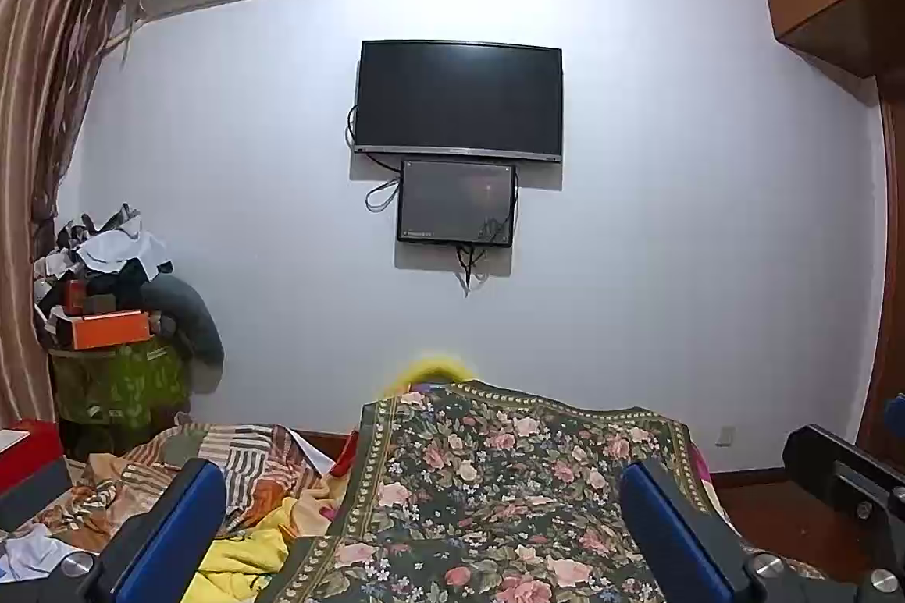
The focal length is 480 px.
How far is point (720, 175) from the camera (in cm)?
158.0
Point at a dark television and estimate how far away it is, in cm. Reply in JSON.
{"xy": [458, 97], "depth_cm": 155.1}
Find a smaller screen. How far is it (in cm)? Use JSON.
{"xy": [455, 203], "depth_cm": 160.6}
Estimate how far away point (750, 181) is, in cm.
157.0
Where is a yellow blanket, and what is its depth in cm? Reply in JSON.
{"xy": [244, 565], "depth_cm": 55.0}
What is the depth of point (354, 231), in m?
1.723
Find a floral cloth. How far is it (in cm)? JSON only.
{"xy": [500, 526], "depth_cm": 63.5}
